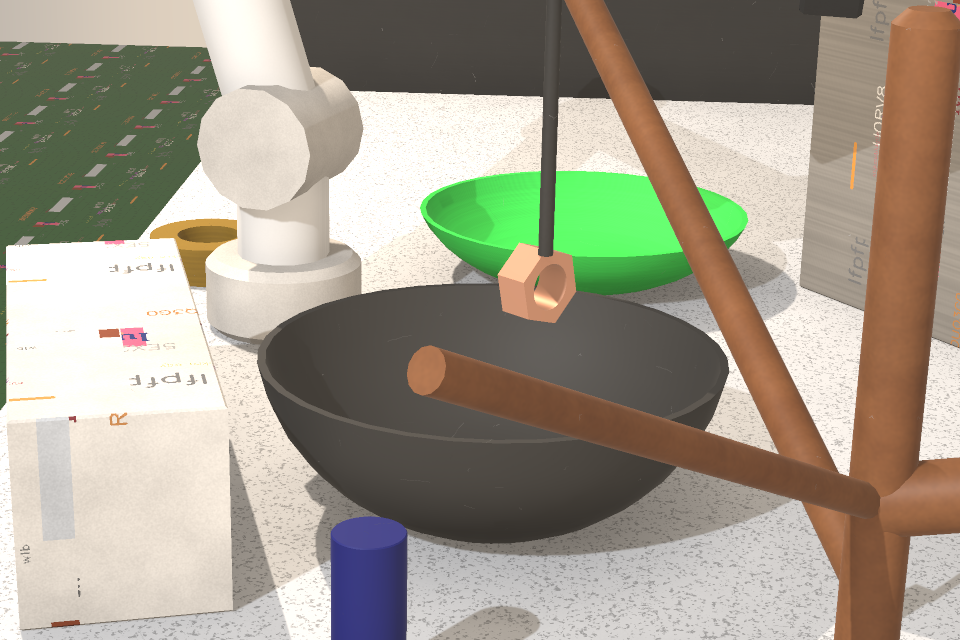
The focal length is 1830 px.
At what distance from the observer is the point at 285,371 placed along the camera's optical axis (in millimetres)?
679

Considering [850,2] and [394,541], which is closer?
[394,541]

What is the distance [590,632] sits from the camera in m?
0.585

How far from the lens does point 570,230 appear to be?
1.004m

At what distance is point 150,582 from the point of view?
0.583 meters

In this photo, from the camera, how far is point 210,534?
0.582 metres

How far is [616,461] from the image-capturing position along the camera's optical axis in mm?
598

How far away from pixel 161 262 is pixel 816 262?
1.194 feet

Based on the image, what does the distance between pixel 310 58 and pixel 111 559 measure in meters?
0.852

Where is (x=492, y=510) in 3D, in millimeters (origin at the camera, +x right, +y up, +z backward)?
(4, -63, -602)

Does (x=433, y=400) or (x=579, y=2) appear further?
(x=433, y=400)

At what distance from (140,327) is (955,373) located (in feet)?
1.246

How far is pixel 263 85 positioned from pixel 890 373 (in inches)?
23.31

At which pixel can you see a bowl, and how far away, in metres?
(579, 226), 1.006 metres

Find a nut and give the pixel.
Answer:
(547, 290)

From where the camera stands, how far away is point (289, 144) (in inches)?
31.75

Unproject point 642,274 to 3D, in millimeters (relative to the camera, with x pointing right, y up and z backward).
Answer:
(78, 22, -880)

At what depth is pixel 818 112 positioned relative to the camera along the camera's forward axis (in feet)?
2.982

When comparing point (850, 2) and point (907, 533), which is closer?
point (907, 533)
